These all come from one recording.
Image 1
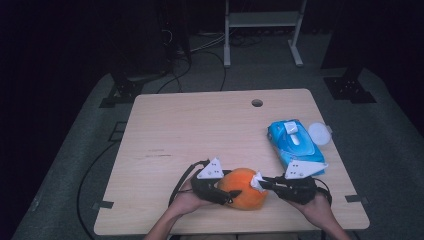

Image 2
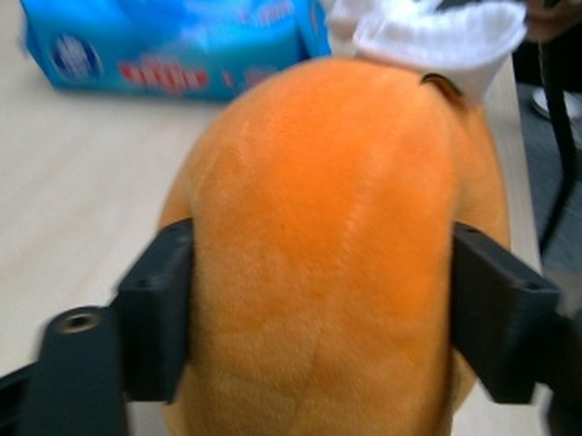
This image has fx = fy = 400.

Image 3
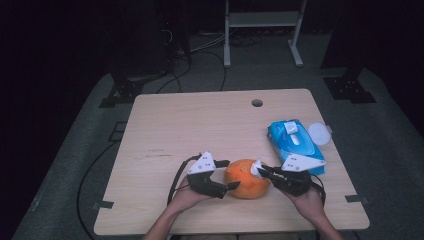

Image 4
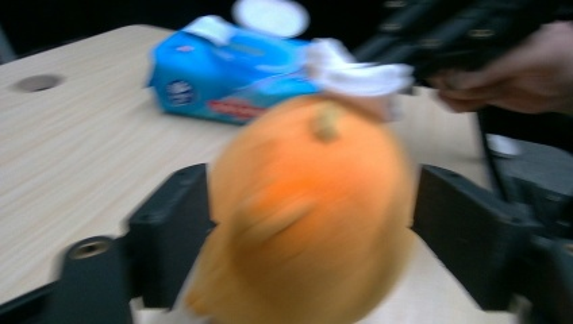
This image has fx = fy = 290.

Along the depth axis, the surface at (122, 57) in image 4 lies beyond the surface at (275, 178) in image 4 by 318 millimeters.
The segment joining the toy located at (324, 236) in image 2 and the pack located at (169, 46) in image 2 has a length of 223 millimeters.
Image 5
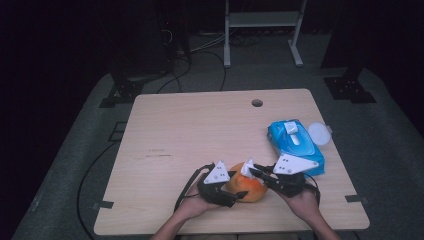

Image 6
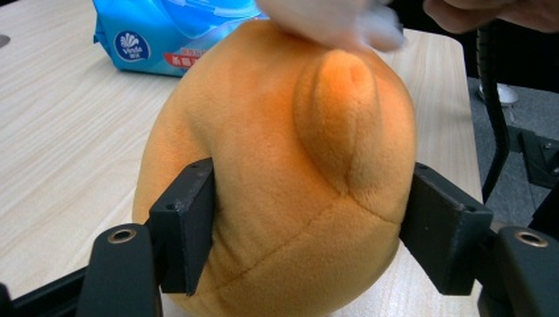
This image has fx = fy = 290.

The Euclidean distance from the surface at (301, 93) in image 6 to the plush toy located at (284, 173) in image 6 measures 21 millimeters.
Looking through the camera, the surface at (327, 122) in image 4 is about 121 millimeters away.
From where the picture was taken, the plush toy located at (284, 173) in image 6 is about 74 millimeters away.
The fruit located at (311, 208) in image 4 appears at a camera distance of 106 millimeters.
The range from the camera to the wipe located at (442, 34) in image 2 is 118 millimeters.
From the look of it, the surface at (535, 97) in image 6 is 1343 millimeters from the camera.
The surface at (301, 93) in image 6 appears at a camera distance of 74 millimeters.
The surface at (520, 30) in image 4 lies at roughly 161 millimeters from the camera.
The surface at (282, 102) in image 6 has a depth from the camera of 77 millimeters.
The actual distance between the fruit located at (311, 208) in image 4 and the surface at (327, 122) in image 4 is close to 37 millimeters.
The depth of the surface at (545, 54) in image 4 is 171 millimeters.
